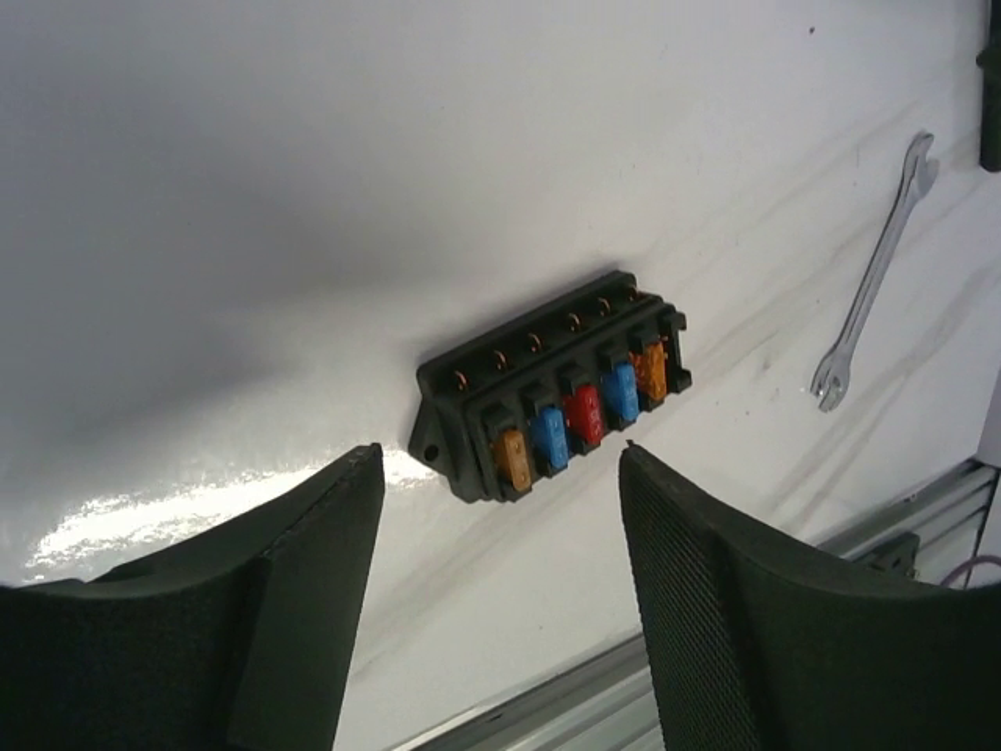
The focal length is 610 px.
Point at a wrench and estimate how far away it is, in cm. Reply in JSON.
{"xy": [832, 374], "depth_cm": 35.7}
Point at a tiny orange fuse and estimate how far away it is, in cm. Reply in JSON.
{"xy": [651, 363], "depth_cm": 20.7}
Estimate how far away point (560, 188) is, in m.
0.212
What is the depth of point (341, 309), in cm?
17.7
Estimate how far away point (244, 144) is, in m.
0.151
